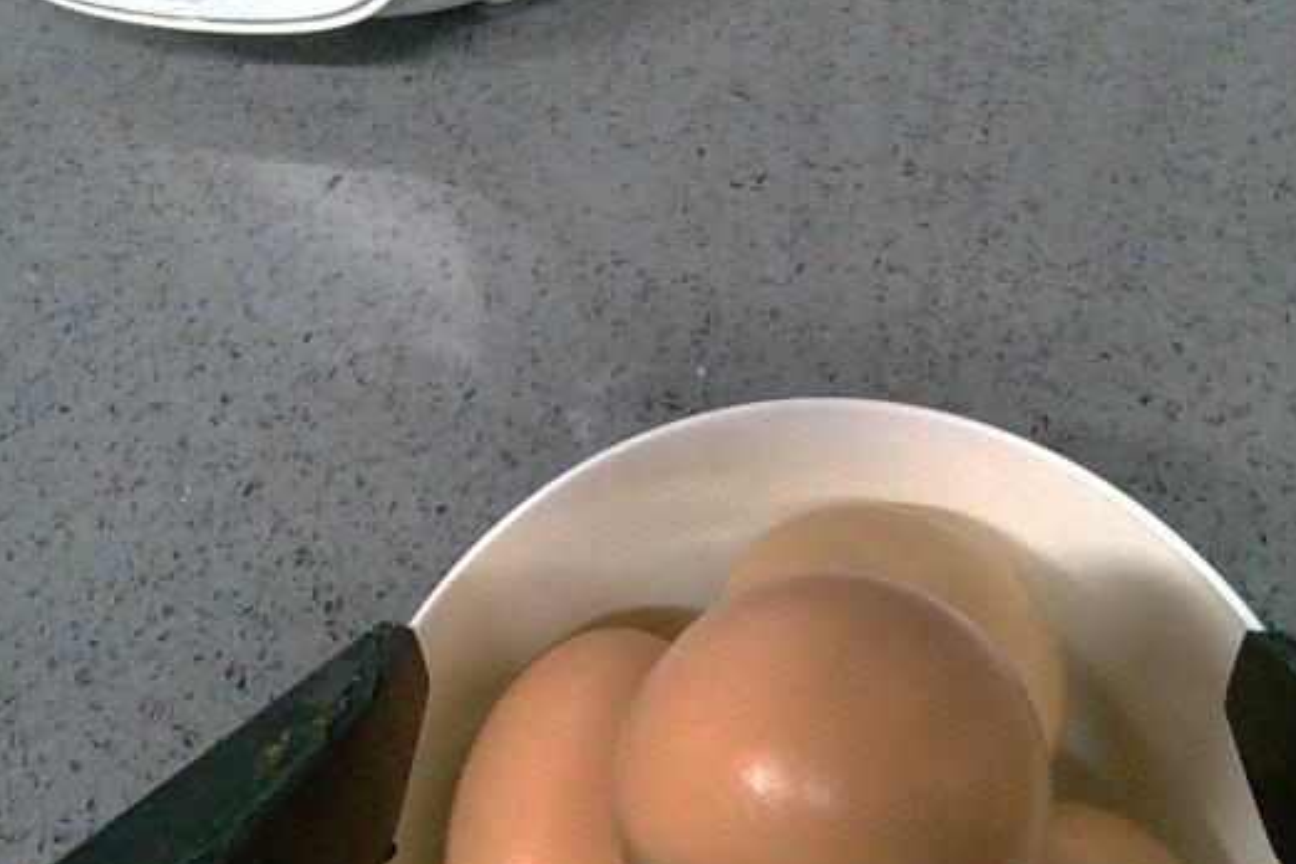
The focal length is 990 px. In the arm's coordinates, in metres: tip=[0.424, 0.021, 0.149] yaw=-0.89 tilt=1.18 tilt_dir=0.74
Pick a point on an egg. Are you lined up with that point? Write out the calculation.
Egg: at (832, 763)
Going straight down, the gripper lands at: (810, 655)
Error right in the picture ≈ 0.003 m
Error up in the picture ≈ -0.014 m
Picture right, in the arm's axes = (cos(yaw), sin(yaw)) = (cos(-0.89), sin(-0.89)) = (0.629, -0.777)
Picture up, in the arm's axes = (-sin(yaw), cos(yaw)) = (0.777, 0.629)
Move = error right × picture right + error up × picture up = 0.003 × (0.629, -0.777) + (-0.014) × (0.777, 0.629) = (-0.009, -0.011) m
Goal = tip + move = (0.424, 0.021) + (-0.009, -0.011) = (0.415, 0.010) m
Distance to move = √((-0.009)² + (-0.011)²) = 0.014 m
Lined up (within 0.02 m)? 0.014 < 0.02, so yes
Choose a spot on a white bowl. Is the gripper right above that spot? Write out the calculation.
White bowl: at (649, 522)
Going straight down, the gripper lands at: (810, 655)
Error right in the picture ≈ -0.024 m
Error up in the picture ≈ 0.035 m
Picture right, in the arm's axes = (cos(yaw), sin(yaw)) = (cos(-0.89), sin(-0.89)) = (0.629, -0.777)
Picture up, in the arm's axes = (-sin(yaw), cos(yaw)) = (0.777, 0.629)
Move = error right × picture right + error up × picture up = -0.024 × (0.629, -0.777) + 0.035 × (0.777, 0.629) = (0.012, 0.041) m
Goal = tip + move = (0.424, 0.021) + (0.012, 0.041) = (0.436, 0.062) m
Distance to move = √(0.012² + 0.041²) = 0.043 m
Lined up (within 0.02 m)? 0.043 ≥ 0.02, so no
